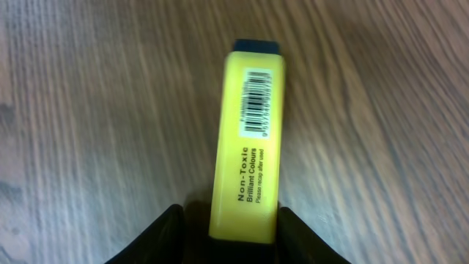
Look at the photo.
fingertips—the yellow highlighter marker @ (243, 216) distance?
0.5 in.
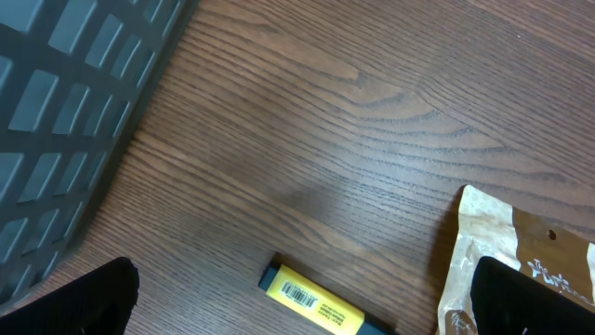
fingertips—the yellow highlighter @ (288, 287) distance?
5.5 in.
